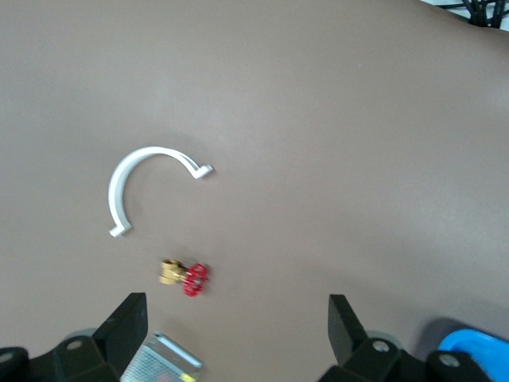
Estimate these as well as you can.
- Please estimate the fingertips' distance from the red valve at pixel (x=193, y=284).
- 0.330 metres
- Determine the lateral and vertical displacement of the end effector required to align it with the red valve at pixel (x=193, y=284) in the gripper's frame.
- left by 0.088 metres / down by 0.103 metres
